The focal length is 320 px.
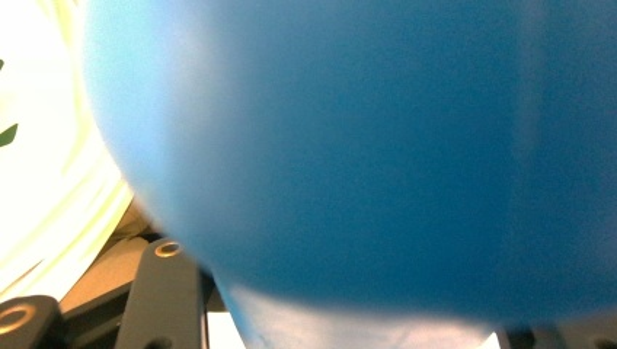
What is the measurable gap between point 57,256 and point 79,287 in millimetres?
36

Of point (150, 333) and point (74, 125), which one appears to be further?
point (74, 125)

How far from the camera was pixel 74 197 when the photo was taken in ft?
0.922

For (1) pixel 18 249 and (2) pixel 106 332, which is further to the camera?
(1) pixel 18 249

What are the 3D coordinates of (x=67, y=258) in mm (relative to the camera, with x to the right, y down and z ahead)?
(-211, 74, 275)

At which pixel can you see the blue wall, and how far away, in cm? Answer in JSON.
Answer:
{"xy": [379, 159], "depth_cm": 5.1}

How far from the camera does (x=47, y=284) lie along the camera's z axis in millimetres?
263

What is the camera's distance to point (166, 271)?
7.2 centimetres

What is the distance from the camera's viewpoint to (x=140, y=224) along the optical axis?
364 millimetres

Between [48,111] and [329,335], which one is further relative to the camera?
[48,111]

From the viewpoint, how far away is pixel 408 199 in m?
0.051

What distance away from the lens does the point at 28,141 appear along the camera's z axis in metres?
0.254

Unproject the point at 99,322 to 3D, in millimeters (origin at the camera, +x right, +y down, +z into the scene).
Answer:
(-44, 31, 67)

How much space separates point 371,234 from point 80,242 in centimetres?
31.9

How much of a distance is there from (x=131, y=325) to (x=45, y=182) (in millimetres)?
278

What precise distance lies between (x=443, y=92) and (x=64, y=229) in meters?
0.330

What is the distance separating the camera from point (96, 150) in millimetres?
297

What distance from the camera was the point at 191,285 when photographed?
68 mm
